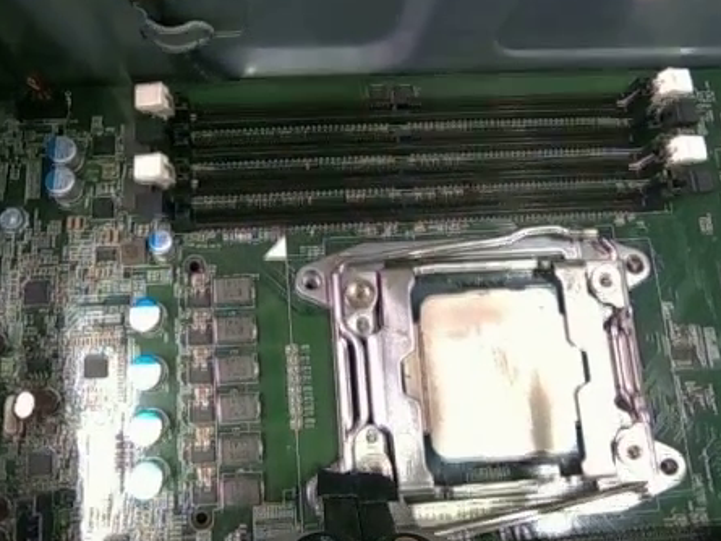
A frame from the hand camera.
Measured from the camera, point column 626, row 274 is 7.6 inches away.
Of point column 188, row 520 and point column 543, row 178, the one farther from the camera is point column 543, row 178.
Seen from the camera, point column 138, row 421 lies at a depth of 6.3 inches.
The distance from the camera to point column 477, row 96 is 7.8 inches.
